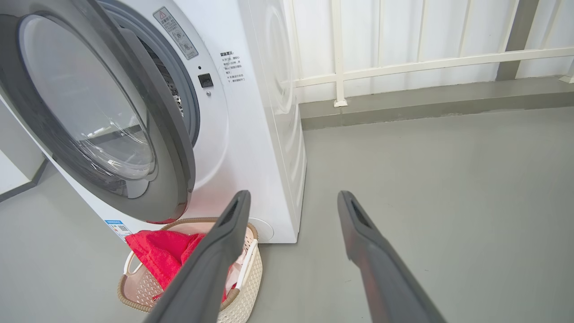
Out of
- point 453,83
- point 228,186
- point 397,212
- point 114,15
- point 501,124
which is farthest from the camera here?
point 453,83

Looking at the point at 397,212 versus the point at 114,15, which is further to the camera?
the point at 397,212

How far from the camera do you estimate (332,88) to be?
4.214ft

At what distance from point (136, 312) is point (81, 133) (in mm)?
455

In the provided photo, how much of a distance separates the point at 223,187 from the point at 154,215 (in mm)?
147

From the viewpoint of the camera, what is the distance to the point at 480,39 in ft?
3.355

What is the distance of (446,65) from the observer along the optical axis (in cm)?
109.6

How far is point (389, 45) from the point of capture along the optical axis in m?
1.110

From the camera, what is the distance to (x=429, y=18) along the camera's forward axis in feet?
3.328

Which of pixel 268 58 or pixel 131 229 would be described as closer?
pixel 268 58

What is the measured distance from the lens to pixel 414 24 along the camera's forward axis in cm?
103.7

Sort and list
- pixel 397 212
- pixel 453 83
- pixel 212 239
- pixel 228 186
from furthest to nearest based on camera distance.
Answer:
pixel 453 83
pixel 397 212
pixel 228 186
pixel 212 239

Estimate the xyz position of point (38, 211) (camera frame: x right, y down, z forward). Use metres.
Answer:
(-1.280, 0.167, 1.095)

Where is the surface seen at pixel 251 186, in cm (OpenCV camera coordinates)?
(-7.7, 1.7, 49.6)

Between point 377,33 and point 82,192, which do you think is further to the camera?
point 377,33

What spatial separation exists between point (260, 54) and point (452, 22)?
116.6 cm

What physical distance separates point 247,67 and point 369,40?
1.044 m

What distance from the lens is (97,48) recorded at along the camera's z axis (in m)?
0.232

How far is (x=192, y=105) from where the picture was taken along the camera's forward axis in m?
0.416

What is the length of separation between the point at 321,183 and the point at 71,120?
72.3 centimetres

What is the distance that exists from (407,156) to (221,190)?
2.409 feet

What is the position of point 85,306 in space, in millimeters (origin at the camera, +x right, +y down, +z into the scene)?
(-550, 351, 585)

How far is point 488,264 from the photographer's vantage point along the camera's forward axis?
481 mm
